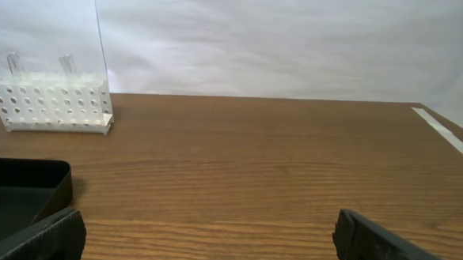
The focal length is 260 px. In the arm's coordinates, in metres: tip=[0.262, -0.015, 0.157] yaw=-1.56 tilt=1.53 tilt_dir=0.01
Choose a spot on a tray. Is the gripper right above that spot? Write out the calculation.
Tray: pixel (4, 197)
Where the gripper would land: below the picture
Offset right in the picture ≈ -0.255 m
Offset up in the picture ≈ 0.173 m
Picture right, in the arm's axes = (cos(yaw), sin(yaw)) = (cos(-1.56), sin(-1.56)) = (0.011, -1.000)
Picture up, in the arm's axes = (-sin(yaw), cos(yaw)) = (1.000, 0.011)
Move = offset right * picture right + offset up * picture up = -0.255 * (0.011, -1.000) + 0.173 * (1.000, 0.011) = (0.170, 0.257) m
New position = tip + move = (0.262, -0.015) + (0.170, 0.257) = (0.432, 0.242) m
Distance to move = sqrt(0.170^2 + 0.257^2) = 0.308 m
Lined up (within 0.02 m)? 0.308 >= 0.02, so no
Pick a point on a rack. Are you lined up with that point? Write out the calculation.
Rack: pixel (51, 103)
Where the gripper would land: below the picture
Offset right in the picture ≈ -0.265 m
Offset up in the picture ≈ 0.333 m
Picture right, in the arm's axes = (cos(yaw), sin(yaw)) = (cos(-1.56), sin(-1.56)) = (0.011, -1.000)
Picture up, in the arm's axes = (-sin(yaw), cos(yaw)) = (1.000, 0.011)
Move = offset right * picture right + offset up * picture up = -0.265 * (0.011, -1.000) + 0.333 * (1.000, 0.011) = (0.330, 0.269) m
New position = tip + move = (0.262, -0.015) + (0.330, 0.269) = (0.592, 0.254) m
Distance to move = sqrt(0.330^2 + 0.269^2) = 0.426 m
Lined up (within 0.02 m)? 0.426 >= 0.02, so no
